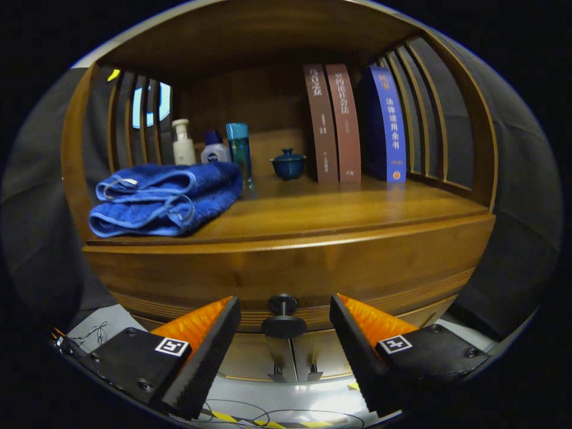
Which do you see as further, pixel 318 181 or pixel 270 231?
pixel 318 181

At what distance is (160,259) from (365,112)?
43.7cm

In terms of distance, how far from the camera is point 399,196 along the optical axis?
21.6 centimetres

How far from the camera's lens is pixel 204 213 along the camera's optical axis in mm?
176

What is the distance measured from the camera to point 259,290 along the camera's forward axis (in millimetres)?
141

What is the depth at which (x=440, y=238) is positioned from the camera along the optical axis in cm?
12.9

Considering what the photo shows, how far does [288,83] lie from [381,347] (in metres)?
0.551

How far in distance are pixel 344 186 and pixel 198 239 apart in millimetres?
229

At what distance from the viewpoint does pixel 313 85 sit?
0.262 m

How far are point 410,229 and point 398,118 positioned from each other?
0.253 metres

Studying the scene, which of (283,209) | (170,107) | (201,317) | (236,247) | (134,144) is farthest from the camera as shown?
(170,107)

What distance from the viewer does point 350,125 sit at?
0.285 m

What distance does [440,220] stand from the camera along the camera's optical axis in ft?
0.473

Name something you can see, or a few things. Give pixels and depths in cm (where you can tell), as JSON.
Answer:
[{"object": "countertop", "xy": [351, 214], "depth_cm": 17.6}, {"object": "dark round knob", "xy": [283, 325]}, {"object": "small blue lidded cup", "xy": [288, 165], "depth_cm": 35.4}, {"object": "folded blue towel", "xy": [166, 199]}]

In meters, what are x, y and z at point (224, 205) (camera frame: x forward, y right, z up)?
(0.222, -0.072, 0.013)

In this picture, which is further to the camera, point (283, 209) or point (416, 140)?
point (416, 140)

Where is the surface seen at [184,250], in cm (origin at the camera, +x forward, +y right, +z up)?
(13.7, -8.0, -3.2)

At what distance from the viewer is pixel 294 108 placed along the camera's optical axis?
412 mm
